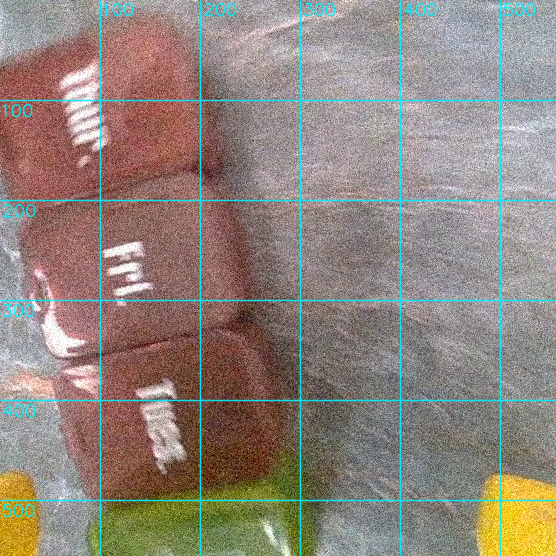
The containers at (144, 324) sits 1.5 inches from the gripper's fingertips.
